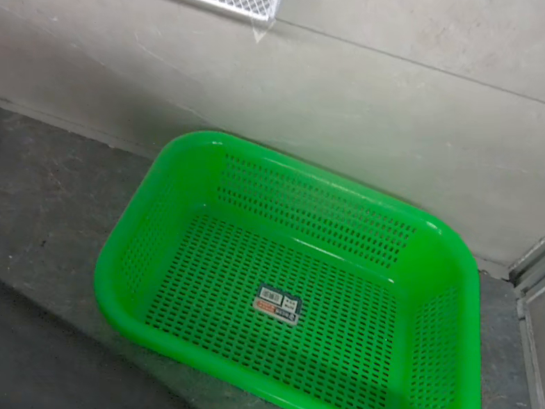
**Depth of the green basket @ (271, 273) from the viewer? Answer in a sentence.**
The range from the camera to the green basket @ (271, 273) is 56.4cm.

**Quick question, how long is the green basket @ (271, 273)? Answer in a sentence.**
The span of the green basket @ (271, 273) along its longest direction is 36.7cm.

